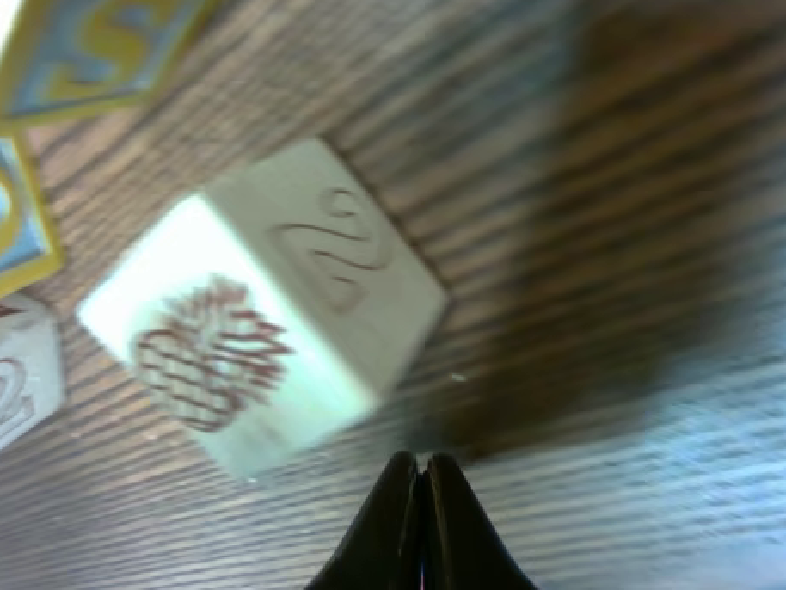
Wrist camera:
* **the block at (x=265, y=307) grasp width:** 3.9 centimetres.
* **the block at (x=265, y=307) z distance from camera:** 5.9 centimetres.
